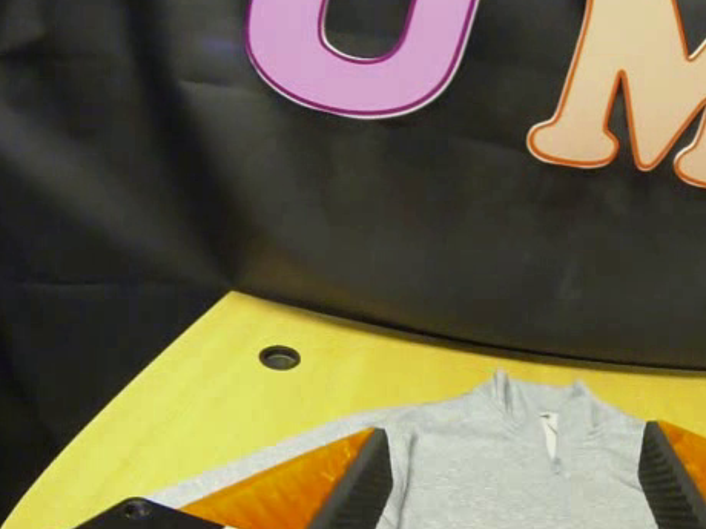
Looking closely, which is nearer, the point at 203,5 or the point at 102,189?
the point at 203,5

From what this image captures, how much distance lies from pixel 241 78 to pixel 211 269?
0.305 meters

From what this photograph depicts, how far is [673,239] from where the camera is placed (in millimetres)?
502

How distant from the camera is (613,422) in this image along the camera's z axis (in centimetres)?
45.9

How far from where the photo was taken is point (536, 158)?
0.508m

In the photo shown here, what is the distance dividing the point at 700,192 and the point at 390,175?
378mm

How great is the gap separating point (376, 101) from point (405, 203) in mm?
140

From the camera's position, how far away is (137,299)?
2.276 feet

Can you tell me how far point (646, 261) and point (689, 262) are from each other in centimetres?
6.0

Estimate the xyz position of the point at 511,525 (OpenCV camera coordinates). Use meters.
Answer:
(0.109, 0.250, 0.343)

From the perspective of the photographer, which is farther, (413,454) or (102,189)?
(102,189)

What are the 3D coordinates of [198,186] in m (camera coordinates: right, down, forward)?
(-0.217, -0.113, 0.647)

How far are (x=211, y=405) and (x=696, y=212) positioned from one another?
2.006 feet

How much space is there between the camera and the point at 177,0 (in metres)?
0.516

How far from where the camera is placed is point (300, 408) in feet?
1.663

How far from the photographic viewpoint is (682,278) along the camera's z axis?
1.699 feet

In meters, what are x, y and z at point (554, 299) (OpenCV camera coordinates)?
(0.250, 0.054, 0.578)

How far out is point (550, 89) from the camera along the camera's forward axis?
1.542ft

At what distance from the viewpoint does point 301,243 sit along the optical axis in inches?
25.30

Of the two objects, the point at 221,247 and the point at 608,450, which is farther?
the point at 221,247

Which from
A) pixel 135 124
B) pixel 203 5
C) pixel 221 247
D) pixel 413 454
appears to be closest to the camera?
pixel 413 454

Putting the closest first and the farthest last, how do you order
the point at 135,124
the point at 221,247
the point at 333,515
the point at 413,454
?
the point at 333,515, the point at 413,454, the point at 135,124, the point at 221,247

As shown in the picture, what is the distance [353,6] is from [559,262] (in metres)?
0.424
